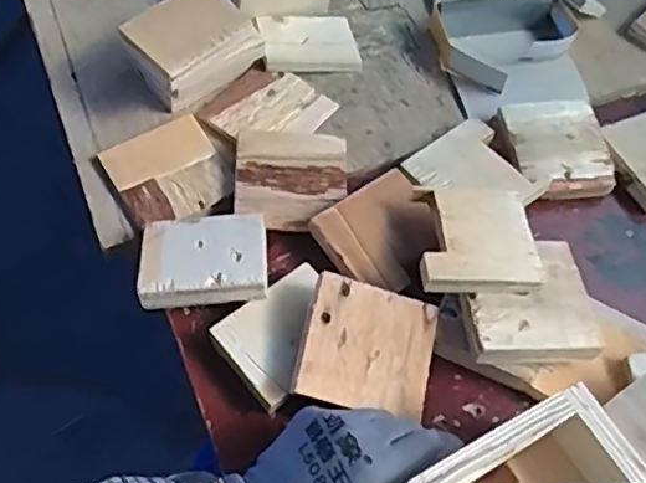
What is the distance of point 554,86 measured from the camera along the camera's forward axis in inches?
26.05

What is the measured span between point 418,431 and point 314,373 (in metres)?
0.078

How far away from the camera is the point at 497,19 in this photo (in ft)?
2.255

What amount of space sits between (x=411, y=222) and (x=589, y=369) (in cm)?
16.3

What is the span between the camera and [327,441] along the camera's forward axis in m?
0.412

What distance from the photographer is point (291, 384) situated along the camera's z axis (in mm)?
477

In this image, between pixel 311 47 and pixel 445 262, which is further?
pixel 311 47

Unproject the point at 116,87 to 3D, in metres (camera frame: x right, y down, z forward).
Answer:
(-0.183, -0.137, 0.621)

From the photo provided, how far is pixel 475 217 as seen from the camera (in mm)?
529

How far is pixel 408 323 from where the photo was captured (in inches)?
19.70

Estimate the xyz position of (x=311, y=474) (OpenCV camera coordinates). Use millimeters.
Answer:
(-7, 132, 404)

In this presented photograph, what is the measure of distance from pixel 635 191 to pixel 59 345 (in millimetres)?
993

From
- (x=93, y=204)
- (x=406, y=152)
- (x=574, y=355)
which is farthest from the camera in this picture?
(x=406, y=152)

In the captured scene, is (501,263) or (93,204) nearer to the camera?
(501,263)

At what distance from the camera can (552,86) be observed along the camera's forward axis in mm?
659

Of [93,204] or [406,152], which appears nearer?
[93,204]

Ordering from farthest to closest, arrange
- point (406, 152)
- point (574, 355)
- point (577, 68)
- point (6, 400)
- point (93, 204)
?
point (6, 400) > point (577, 68) > point (406, 152) > point (93, 204) > point (574, 355)

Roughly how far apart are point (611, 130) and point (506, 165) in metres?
0.114

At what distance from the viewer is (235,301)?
50.1 cm

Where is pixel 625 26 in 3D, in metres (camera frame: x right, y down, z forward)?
(0.299, -0.213, 0.711)

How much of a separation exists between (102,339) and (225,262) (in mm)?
858

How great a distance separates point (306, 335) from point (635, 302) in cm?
26.8

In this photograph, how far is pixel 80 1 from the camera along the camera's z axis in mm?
668
